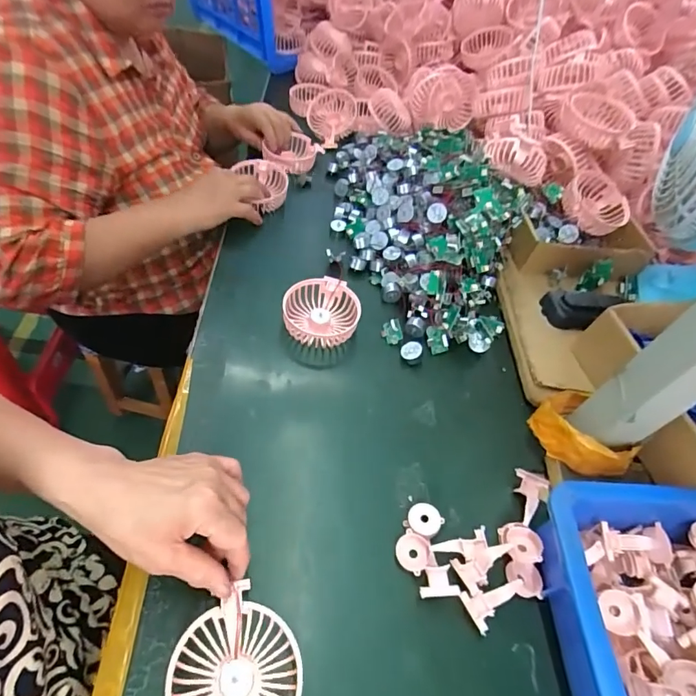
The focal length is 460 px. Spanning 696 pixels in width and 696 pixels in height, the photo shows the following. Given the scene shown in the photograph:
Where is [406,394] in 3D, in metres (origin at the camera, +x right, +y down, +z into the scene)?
(0.061, 0.051, 0.503)

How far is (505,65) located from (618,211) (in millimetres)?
300

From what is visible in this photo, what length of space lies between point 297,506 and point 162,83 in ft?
2.188

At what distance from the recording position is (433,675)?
34.4 centimetres

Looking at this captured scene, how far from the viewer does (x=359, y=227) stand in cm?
64.9

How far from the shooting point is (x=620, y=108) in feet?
2.249

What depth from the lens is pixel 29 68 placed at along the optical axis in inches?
18.62

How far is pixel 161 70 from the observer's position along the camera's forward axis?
0.697 metres

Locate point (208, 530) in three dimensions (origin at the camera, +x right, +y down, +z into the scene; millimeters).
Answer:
(-98, 126, 308)

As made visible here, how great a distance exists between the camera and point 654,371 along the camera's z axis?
0.380m

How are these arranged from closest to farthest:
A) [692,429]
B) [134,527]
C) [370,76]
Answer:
[134,527] < [692,429] < [370,76]

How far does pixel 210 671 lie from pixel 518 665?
231 mm

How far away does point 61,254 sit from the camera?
511 mm

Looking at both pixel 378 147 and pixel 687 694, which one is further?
pixel 378 147

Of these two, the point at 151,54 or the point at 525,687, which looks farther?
the point at 151,54

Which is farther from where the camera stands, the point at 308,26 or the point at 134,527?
the point at 308,26

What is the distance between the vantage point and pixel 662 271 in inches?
24.75

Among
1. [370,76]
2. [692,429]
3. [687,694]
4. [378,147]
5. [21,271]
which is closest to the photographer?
[687,694]

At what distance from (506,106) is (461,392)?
484 millimetres

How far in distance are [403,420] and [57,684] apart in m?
0.349

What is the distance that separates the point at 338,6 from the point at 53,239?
0.778 meters

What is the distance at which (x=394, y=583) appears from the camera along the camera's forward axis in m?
0.380

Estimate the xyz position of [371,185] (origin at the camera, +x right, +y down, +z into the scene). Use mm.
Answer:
(31, -237, 673)
